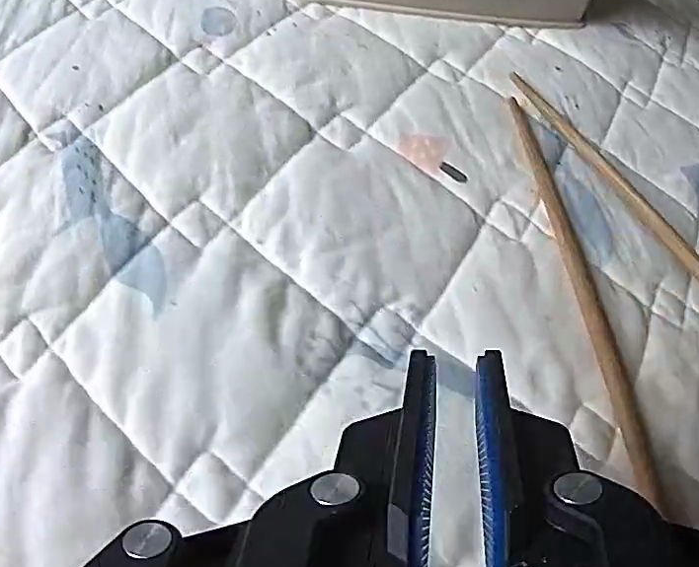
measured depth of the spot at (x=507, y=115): 28.1 cm.
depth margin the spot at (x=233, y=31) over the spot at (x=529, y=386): 8.1 cm.
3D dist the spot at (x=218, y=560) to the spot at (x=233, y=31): 26.4 cm.
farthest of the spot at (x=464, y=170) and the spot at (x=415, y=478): The spot at (x=464, y=170).
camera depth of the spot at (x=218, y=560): 7.7 cm.
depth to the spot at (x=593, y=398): 20.2 cm.
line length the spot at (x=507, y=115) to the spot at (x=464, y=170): 5.0 cm.
